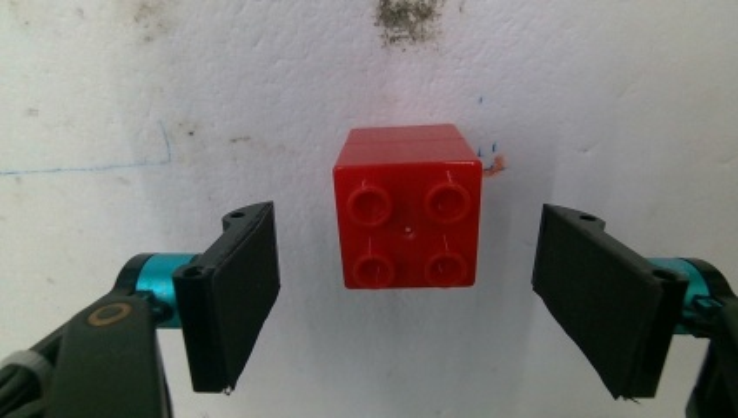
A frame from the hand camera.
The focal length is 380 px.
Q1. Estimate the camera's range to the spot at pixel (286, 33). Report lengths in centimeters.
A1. Approx. 10.7 centimeters.

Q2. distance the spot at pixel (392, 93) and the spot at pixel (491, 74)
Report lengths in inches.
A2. Approx. 1.1 inches.

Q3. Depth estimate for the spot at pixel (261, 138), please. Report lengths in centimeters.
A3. Approx. 11.9 centimeters.

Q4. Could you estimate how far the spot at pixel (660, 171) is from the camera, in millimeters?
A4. Approx. 113 millimeters.

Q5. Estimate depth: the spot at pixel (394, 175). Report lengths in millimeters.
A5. Approx. 77 millimeters.

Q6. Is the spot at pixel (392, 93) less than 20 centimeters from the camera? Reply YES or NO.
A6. YES.

